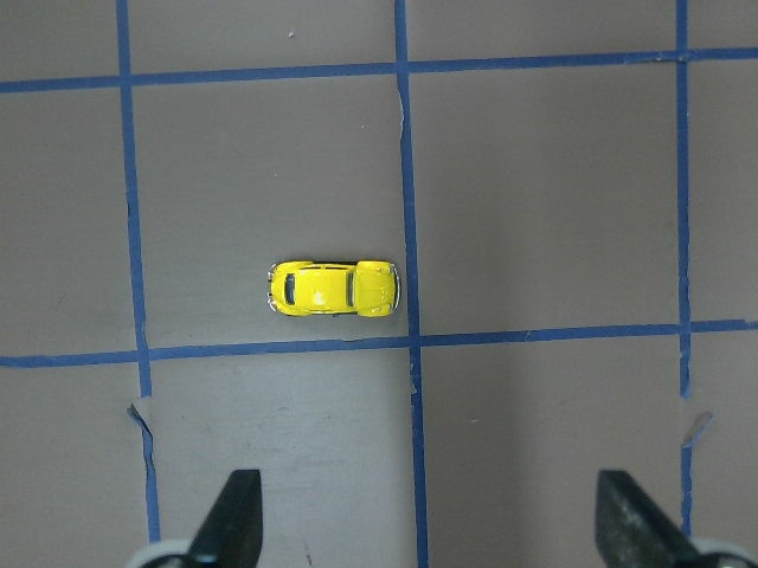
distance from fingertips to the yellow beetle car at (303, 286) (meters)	0.319
